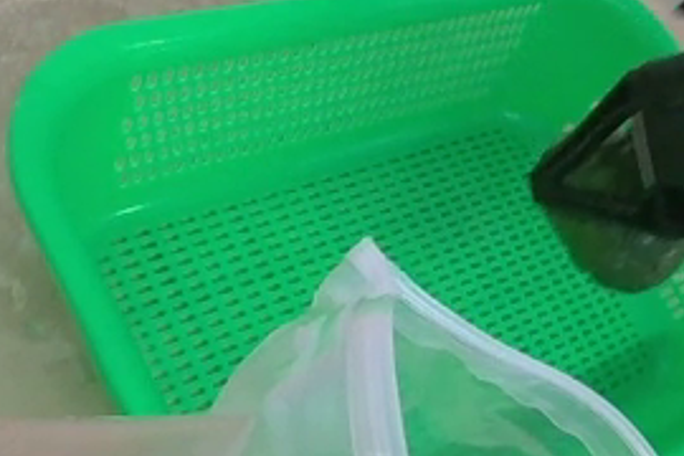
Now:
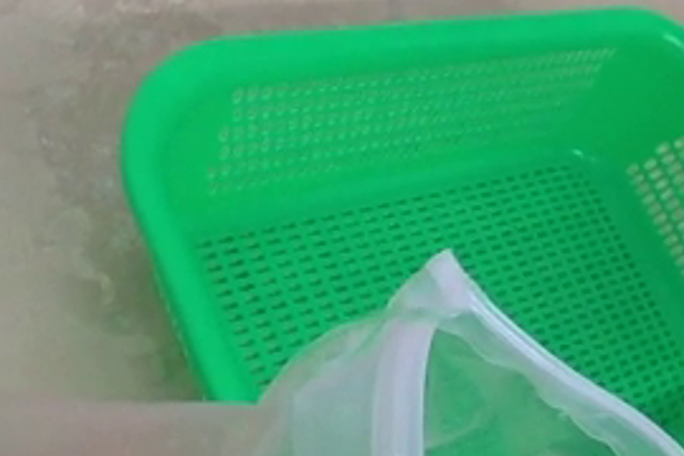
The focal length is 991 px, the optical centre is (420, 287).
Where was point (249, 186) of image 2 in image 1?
[162, 175]
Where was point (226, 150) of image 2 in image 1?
[132, 141]
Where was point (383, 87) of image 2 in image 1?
[294, 63]
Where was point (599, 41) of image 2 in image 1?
out of view
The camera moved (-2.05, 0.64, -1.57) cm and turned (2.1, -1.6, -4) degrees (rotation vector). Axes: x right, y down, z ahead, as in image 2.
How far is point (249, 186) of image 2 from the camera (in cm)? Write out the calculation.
Match in image 1: (162, 175)
Lens distortion: small
Corrected for the turn = (162, 175) rotated by (-2.1, 1.6, 4) degrees = (199, 196)
Shift in x = 199 - 249 = -50 px
Pixels from centre = 199 - 420 = -221 px
Depth = (focal length * move right - pixels from centre * move ahead) / shift = (991 * (-2.05) - (-221) * (-1.57)) / (-50) = (-2031.55 - 346.97) / (-50) = -2378.52 / (-50) = 47.6 cm
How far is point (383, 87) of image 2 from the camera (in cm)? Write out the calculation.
Match in image 1: (294, 63)
Lens distortion: small
Corrected for the turn = (294, 63) rotated by (-2.1, 1.6, 4) degrees = (337, 94)
Shift in x = 337 - 383 = -46 px
Pixels from centre = 337 - 420 = -83 px
Depth = (focal length * move right - pixels from centre * move ahead) / shift = (991 * (-2.05) - (-83) * (-1.57)) / (-46) = (-2031.55 - 130.31) / (-46) = -2161.86 / (-46) = 47.0 cm
